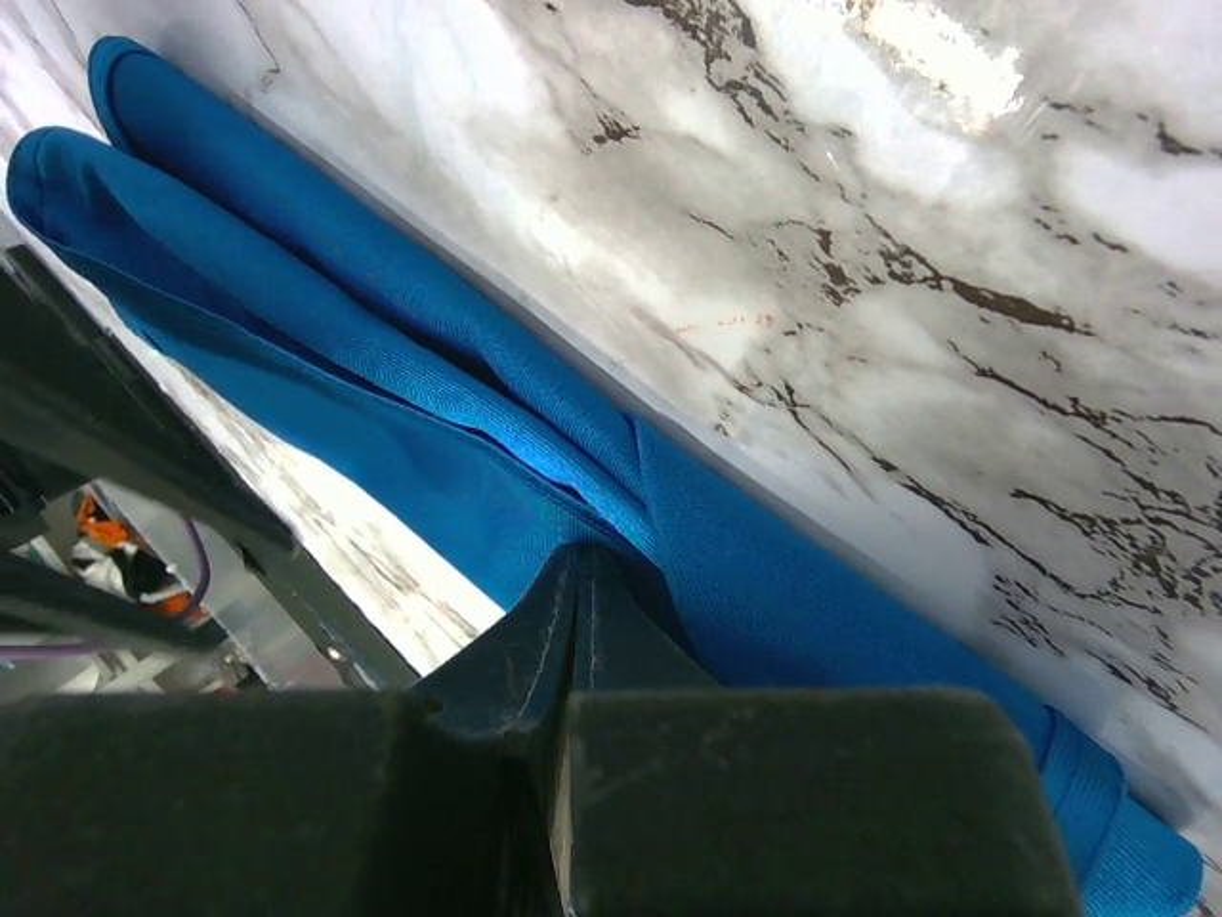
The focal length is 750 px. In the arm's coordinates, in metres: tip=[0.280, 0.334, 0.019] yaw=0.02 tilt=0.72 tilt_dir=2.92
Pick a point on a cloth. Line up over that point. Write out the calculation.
Cloth: at (226, 249)
Going straight down, the gripper lands at: (609, 540)
Gap right in the picture ≈ -0.087 m
Gap up in the picture ≈ 0.046 m
Picture right, in the arm's axes = (cos(yaw), sin(yaw)) = (cos(0.02), sin(0.02)) = (1.000, 0.020)
Picture up, in the arm's axes = (-sin(yaw), cos(yaw)) = (-0.020, 1.000)
Move = gap right × picture right + gap up × picture up = -0.087 × (1.000, 0.020) + 0.046 × (-0.020, 1.000) = (-0.088, 0.044) m
New position = tip + move = (0.280, 0.334) + (-0.088, 0.044) = (0.192, 0.378) m
Distance to move = √((-0.088)² + 0.044²) = 0.098 m
Lined up to begin with (within 0.02 m)? 0.098 ≥ 0.02, so no
